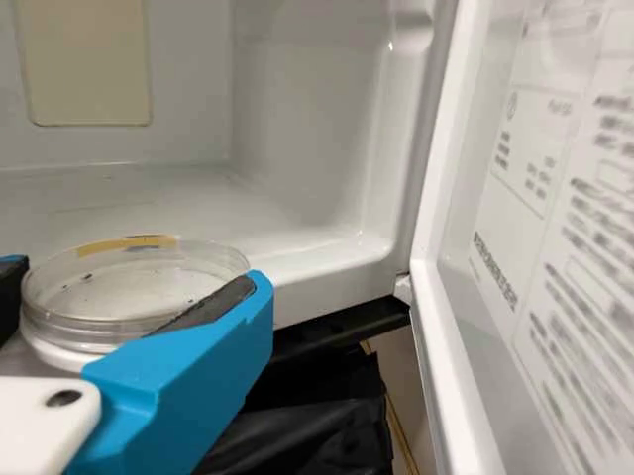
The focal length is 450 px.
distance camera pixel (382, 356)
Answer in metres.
Its depth is about 0.318 metres.
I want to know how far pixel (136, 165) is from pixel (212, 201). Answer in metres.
About 0.118 metres, straight-line.
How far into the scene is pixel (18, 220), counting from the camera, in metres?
The camera is 0.288 metres from pixel (18, 220).
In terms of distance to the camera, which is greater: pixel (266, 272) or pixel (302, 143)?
Pixel (302, 143) is farther.
